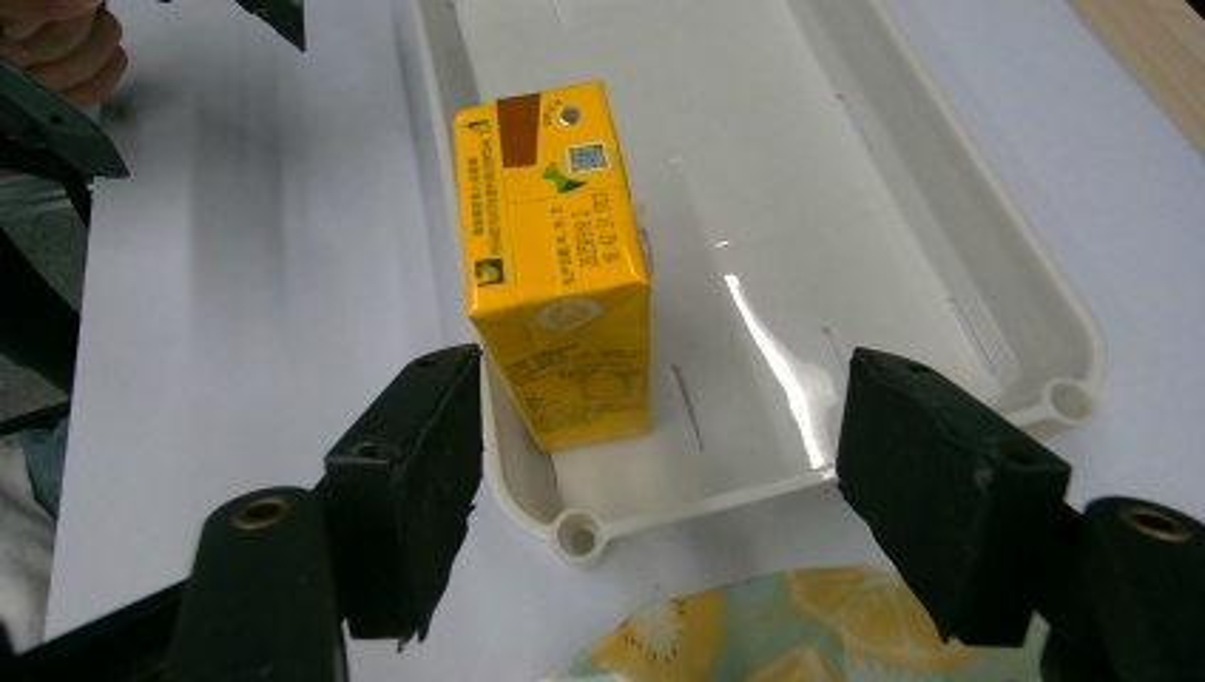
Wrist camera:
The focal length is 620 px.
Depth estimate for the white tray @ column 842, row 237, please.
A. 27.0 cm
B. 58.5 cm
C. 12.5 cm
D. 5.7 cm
A

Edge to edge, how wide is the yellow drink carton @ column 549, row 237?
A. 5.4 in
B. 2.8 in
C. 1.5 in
C

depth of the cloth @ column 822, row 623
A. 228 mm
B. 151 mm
B

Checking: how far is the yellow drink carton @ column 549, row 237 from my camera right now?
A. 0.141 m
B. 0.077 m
A

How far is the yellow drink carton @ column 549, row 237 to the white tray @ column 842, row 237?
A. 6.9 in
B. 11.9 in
A

